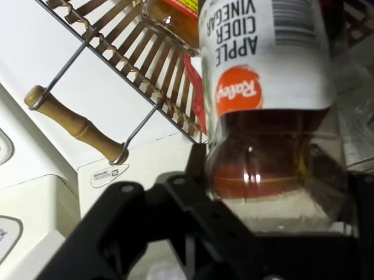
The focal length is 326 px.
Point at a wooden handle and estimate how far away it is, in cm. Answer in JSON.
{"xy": [74, 122], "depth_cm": 28.9}
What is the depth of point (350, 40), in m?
0.329
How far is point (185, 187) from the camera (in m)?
0.119
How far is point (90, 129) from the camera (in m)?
0.298
